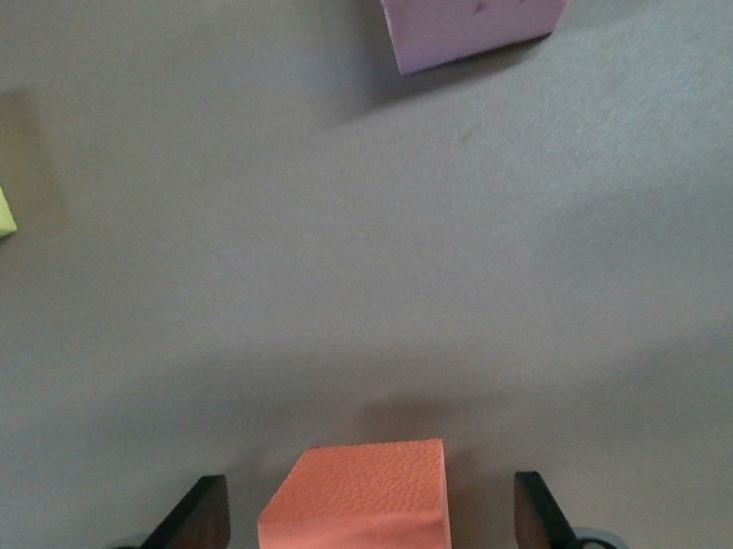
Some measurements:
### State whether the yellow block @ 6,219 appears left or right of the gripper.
left

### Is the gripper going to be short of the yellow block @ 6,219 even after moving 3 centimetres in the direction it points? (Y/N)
Y

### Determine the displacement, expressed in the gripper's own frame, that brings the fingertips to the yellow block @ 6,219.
16.5 centimetres left, then 9.0 centimetres up, then 6.2 centimetres forward

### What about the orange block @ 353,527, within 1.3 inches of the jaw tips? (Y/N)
Y

